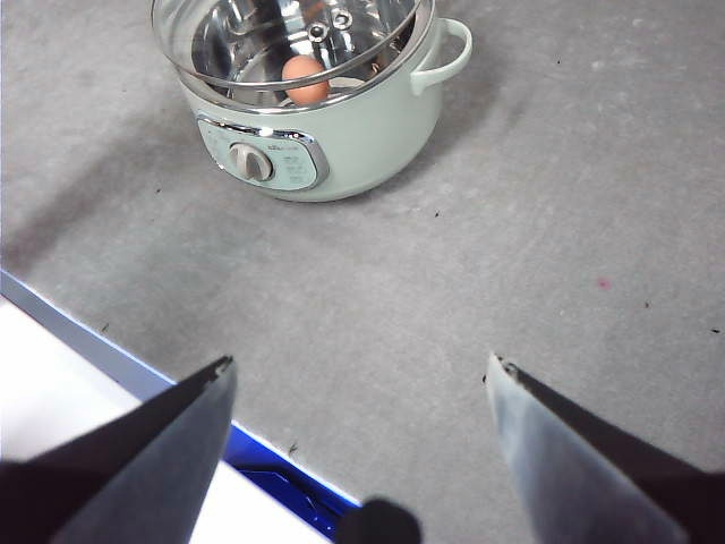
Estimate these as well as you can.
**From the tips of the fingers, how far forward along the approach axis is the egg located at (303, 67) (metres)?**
Estimated 0.411 metres.

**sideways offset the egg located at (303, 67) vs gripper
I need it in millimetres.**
64 millimetres left, approximately.

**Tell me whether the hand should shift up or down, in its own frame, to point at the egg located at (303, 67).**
You'd move up.

